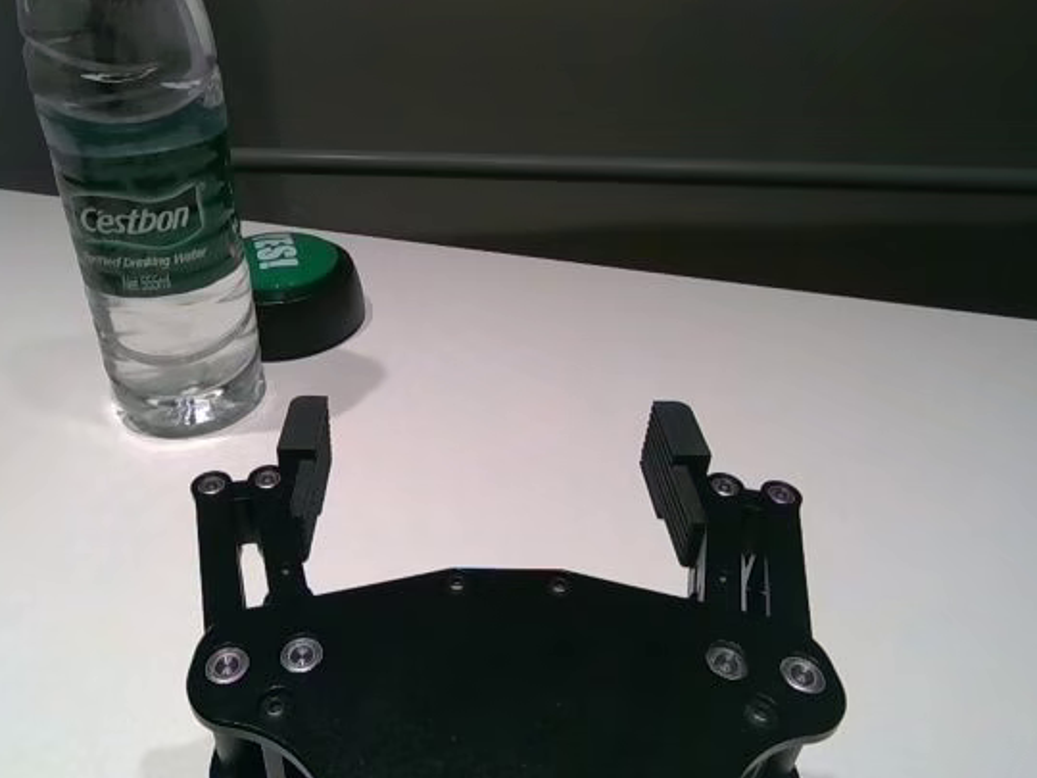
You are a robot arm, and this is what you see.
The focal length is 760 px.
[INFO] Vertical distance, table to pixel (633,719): 4.2 inches.
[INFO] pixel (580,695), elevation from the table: 4.2 inches.
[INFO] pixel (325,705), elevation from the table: 4.2 inches.
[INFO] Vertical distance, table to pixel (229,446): 0.0 inches.
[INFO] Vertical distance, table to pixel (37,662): 0.0 inches.
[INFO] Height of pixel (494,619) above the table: 4.2 inches.
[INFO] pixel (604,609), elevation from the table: 4.2 inches.
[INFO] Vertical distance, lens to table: 7.8 inches.
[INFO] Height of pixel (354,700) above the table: 4.2 inches.
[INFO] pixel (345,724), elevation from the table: 4.2 inches.
